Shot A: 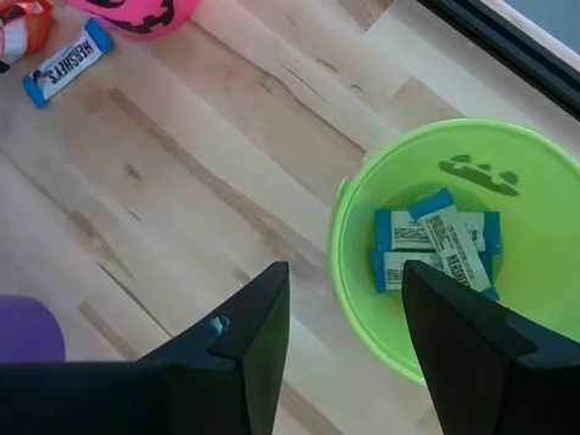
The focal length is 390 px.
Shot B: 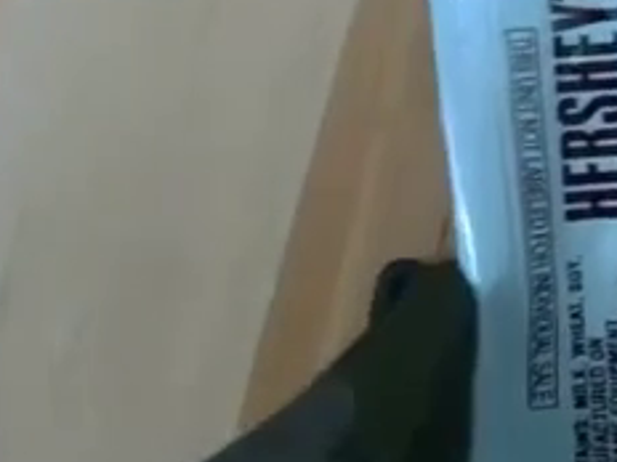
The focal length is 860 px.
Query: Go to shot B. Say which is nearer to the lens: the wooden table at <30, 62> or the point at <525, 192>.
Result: The point at <525, 192>
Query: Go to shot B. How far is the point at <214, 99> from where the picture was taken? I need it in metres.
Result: 0.107 m
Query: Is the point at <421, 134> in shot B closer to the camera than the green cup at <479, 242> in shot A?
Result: Yes
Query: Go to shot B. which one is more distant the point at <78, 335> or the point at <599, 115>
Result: The point at <78, 335>
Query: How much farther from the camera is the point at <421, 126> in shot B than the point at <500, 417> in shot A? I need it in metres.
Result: 0.041 m
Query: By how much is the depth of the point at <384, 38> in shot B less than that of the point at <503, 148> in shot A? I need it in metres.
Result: 0.114 m
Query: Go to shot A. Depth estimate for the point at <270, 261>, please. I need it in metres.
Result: 0.339 m
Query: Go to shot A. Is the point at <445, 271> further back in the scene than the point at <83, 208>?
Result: No
